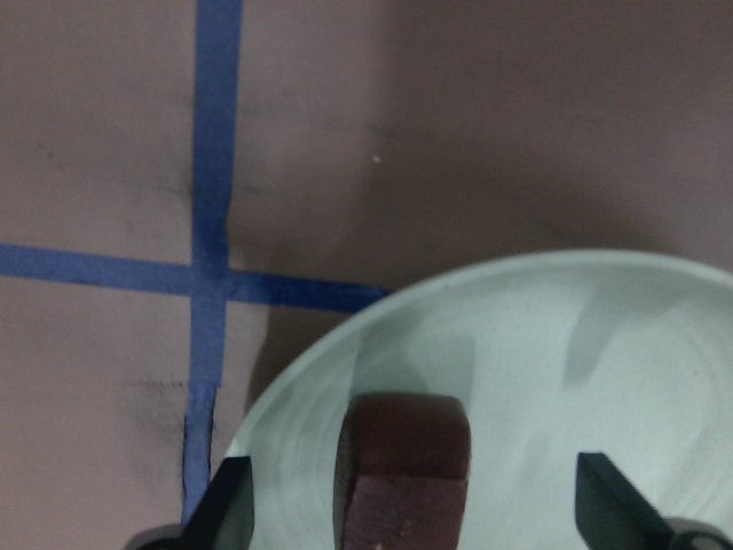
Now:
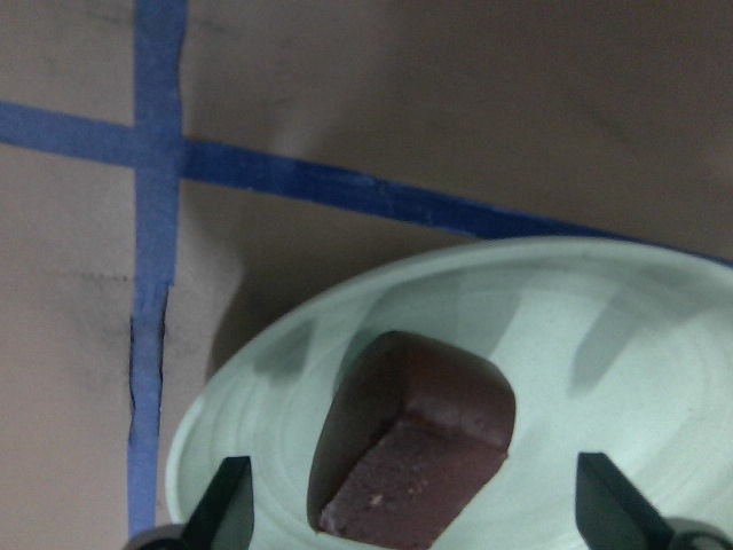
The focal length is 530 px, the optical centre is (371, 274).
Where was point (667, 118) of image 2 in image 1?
[612, 226]
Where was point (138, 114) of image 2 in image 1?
[194, 256]
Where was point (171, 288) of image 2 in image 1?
[218, 389]
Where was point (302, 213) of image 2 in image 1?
[325, 321]
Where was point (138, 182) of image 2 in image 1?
[193, 307]
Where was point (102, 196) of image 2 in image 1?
[164, 319]
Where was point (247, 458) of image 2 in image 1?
on the gripper
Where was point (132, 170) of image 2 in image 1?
[189, 298]
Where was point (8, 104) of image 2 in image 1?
[94, 256]
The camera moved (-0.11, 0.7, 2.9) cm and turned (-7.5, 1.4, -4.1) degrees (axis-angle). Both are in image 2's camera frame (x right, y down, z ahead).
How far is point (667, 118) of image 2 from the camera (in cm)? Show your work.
Same point in image 1: (612, 226)
Lens distortion: small
Corrected for the turn = (612, 226) rotated by (7.5, -1.4, 4.1) degrees = (606, 173)
Parallax in x = 606 - 667 = -61 px
Pixels from centre = 606 - 371 = 235 px
Depth = (focal length * move right - pixels from centre * move ahead) / parallax = (530 * (-0.11) - 235 * 2.9) / (-61) = (-58.3 - 681.5) / (-61) = -739.8 / (-61) = 12.1 cm
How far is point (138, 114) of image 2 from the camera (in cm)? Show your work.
Same point in image 1: (194, 256)
Lens distortion: small
Corrected for the turn = (194, 256) rotated by (7.5, -1.4, 4.1) degrees = (181, 172)
Parallax in y = 172 - 114 = 58 px
Pixels from centre = 172 - 274 = -102 px
Depth = (focal length * move down - pixels from centre * move ahead) / parallax = (530 * 0.7 - (-102) * 2.9) / 58 = (371 - (-295.8)) / 58 = 666.8 / 58 = 11.5 cm
